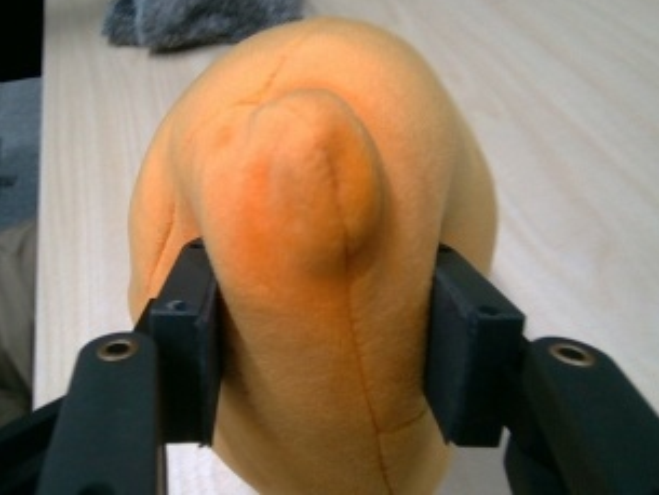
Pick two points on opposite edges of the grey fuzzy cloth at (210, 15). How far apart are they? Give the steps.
Physical size ≈ 14.6 cm
Edges: (106, 15), (301, 15)
Size in pixels = 301 - 106 = 195 px
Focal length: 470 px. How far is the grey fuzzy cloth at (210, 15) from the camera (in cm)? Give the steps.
Distance from the camera = focal length · physical size / size in pixels = 470 · 14.6 / 195 = 35.2 cm
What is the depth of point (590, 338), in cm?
18.0
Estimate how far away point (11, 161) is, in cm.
136.6
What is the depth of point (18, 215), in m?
1.229
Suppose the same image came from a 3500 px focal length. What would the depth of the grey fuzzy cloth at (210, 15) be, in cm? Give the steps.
Distance from the camera = focal length · physical size / size in pixels = 3500 · 14.6 / 195 = 262.1 cm
